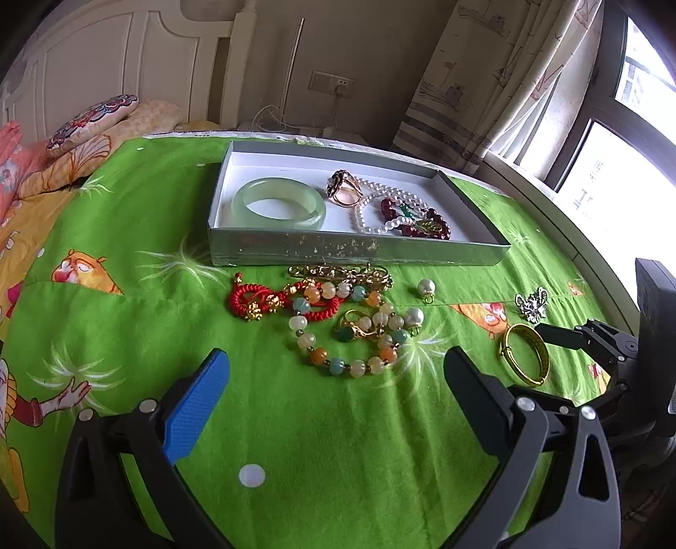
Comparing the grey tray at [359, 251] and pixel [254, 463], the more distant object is the grey tray at [359, 251].
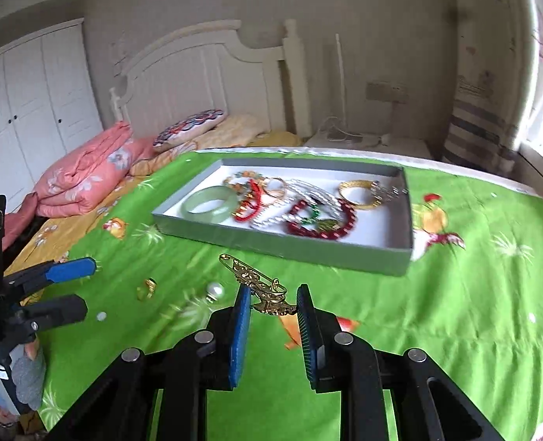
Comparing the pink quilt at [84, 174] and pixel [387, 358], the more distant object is the pink quilt at [84, 174].
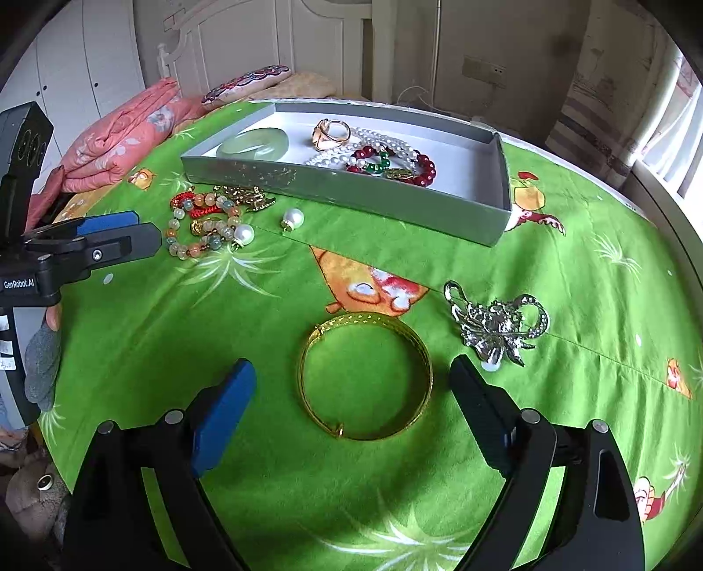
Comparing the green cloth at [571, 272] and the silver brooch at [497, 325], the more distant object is the green cloth.
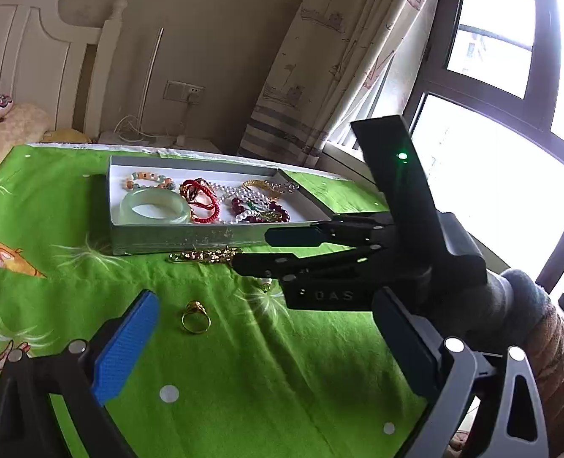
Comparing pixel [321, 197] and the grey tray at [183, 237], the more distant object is pixel [321, 197].
